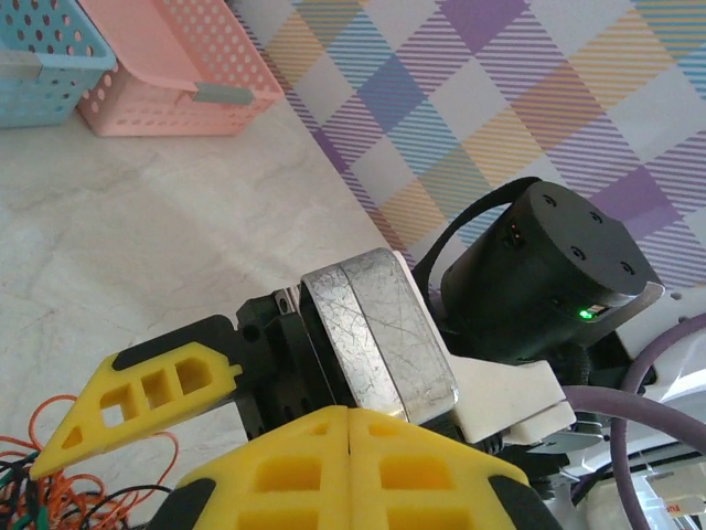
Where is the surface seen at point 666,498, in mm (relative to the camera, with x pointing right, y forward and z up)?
(604, 811, -438)

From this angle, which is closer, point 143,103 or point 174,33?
point 143,103

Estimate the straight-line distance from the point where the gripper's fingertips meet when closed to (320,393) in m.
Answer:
0.054

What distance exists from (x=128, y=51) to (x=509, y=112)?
50.0 cm

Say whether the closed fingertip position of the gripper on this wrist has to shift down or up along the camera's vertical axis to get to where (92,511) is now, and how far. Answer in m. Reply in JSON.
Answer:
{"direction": "down", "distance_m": 0.102}

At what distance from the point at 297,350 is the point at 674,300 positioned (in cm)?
22.2

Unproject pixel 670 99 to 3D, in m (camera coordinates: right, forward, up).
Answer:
(0.409, 0.542, 0.210)

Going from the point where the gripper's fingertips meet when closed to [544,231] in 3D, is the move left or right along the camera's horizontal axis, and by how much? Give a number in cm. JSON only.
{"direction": "right", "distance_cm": 6.8}

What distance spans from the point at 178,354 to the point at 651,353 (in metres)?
0.231

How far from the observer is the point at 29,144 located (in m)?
0.334

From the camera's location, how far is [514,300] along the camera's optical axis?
163mm

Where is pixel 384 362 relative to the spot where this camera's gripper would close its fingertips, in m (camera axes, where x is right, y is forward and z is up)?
(0.008, 0.003, 0.014)

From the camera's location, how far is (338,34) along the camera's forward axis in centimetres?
70.5

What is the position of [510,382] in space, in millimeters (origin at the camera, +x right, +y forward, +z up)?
(40, 105, -28)

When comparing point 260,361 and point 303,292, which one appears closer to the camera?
point 303,292

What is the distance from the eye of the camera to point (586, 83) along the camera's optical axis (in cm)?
57.5

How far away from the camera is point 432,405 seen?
0.094 metres

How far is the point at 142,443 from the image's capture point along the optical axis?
28.2 cm

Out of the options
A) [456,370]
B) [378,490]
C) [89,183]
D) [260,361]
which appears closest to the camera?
[378,490]

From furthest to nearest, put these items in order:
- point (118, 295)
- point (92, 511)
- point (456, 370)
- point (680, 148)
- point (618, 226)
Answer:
point (680, 148)
point (118, 295)
point (92, 511)
point (618, 226)
point (456, 370)

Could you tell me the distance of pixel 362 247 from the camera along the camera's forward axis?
62.1 cm

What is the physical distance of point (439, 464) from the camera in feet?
0.229

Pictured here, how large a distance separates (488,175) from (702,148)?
0.860 feet

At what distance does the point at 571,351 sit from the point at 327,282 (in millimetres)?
143

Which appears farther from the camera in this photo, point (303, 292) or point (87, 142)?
point (87, 142)

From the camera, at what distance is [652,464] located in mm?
633

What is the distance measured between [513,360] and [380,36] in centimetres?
63.9
